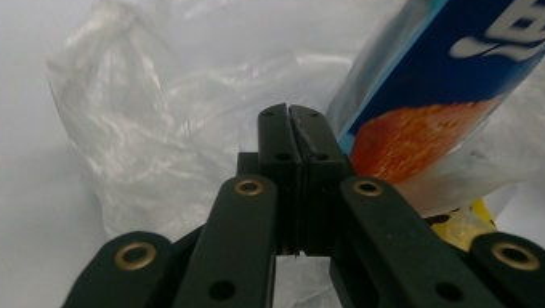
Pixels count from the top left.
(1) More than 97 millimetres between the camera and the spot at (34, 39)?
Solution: Yes.
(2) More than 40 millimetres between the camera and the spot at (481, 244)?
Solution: Yes.
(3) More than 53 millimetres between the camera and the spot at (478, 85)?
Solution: Yes.
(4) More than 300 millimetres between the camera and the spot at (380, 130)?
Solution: No.
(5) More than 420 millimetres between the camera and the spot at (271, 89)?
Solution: No.
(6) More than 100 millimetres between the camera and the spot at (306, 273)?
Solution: Yes.
